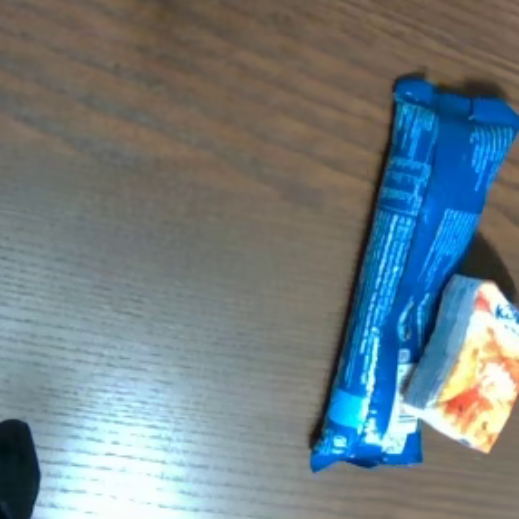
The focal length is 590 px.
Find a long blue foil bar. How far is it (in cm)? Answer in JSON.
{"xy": [456, 129], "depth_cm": 27.1}
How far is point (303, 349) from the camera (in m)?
0.301
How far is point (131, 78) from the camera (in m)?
0.250
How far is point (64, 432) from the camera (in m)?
0.277
